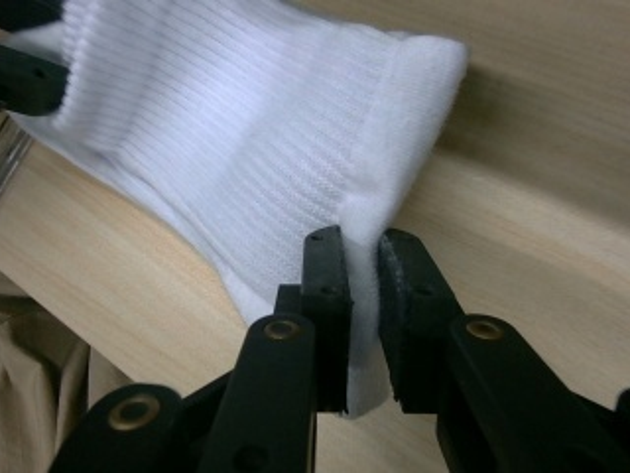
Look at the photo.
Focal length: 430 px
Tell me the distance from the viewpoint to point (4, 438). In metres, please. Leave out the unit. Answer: 0.210
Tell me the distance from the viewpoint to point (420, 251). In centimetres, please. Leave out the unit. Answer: 9.0
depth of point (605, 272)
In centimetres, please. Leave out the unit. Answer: 10.9
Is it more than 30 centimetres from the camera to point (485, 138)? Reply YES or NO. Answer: NO
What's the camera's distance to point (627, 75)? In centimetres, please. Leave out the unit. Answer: 11.0
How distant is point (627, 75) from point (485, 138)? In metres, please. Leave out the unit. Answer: 0.038
